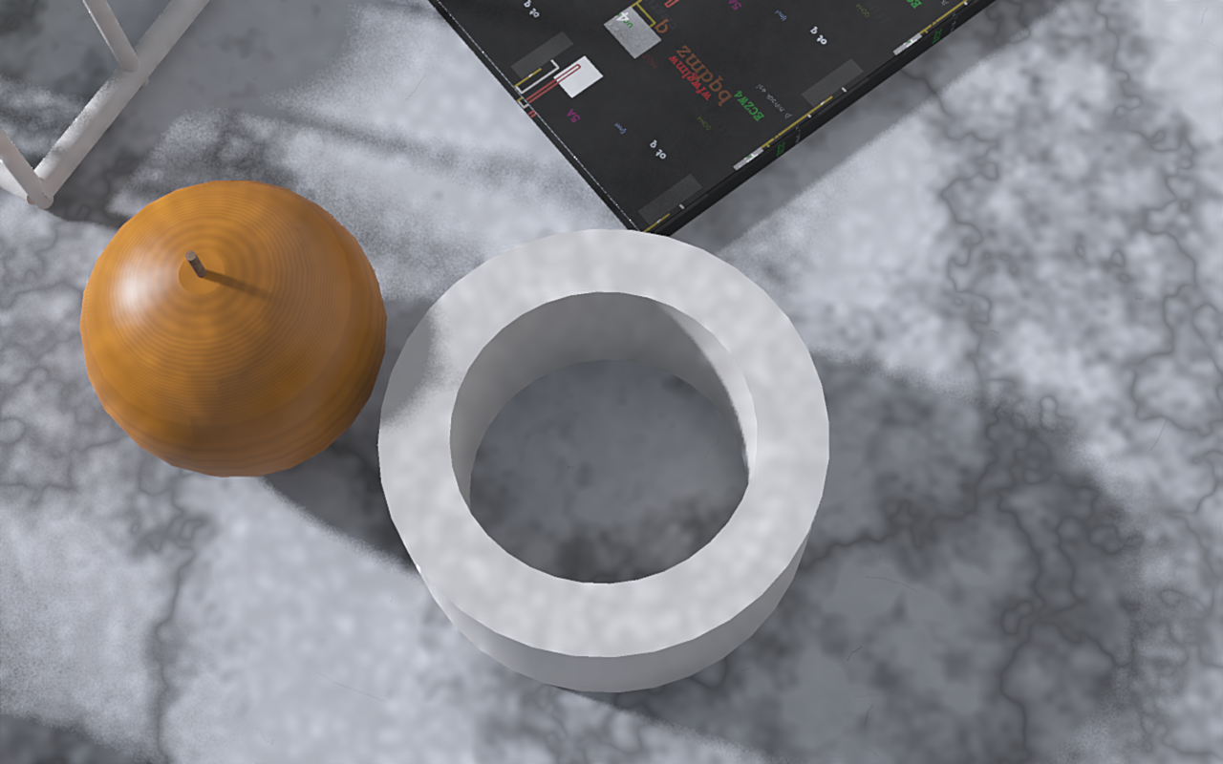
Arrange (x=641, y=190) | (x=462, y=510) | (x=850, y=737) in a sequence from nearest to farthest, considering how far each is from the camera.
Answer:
1. (x=462, y=510)
2. (x=850, y=737)
3. (x=641, y=190)

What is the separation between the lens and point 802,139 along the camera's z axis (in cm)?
49.5

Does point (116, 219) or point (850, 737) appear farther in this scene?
point (116, 219)

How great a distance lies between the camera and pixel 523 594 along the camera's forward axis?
401mm

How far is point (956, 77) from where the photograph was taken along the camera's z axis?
1.646ft

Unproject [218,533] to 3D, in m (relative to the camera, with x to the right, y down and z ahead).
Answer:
(-0.107, 0.041, 0.458)

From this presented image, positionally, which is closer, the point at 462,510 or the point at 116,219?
the point at 462,510

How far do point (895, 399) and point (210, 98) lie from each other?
222mm

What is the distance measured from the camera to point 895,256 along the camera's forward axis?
1.581ft

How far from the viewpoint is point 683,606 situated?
399 millimetres

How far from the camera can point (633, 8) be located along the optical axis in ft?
1.65

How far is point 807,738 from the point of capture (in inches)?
17.14

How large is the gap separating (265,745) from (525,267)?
142mm

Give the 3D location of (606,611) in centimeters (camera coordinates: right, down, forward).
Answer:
(-0.1, 5.5, 39.9)

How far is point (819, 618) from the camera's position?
446 mm

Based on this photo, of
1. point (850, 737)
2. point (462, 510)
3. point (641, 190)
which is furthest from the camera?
point (641, 190)

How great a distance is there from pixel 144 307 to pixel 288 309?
0.112 feet

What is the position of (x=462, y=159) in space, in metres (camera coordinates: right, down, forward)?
(-0.044, -0.066, 0.496)

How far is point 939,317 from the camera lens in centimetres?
47.5

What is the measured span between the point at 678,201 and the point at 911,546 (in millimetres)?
117

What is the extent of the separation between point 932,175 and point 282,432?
203mm

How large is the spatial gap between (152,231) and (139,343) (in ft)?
0.10
